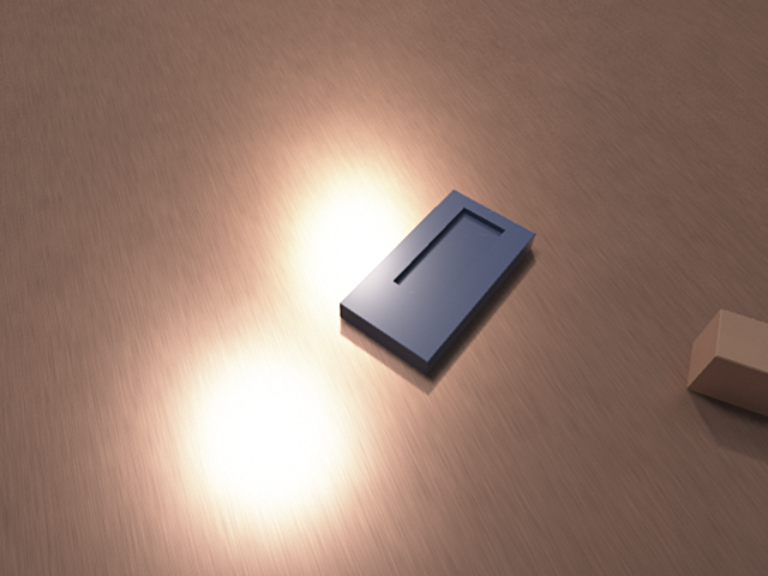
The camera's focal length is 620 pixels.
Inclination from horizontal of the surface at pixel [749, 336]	0 deg
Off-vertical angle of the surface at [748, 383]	0 deg
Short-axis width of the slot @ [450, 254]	4 cm
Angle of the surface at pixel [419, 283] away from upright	90 deg
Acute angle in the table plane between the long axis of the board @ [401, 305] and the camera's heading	36 deg
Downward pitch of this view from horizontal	54 deg
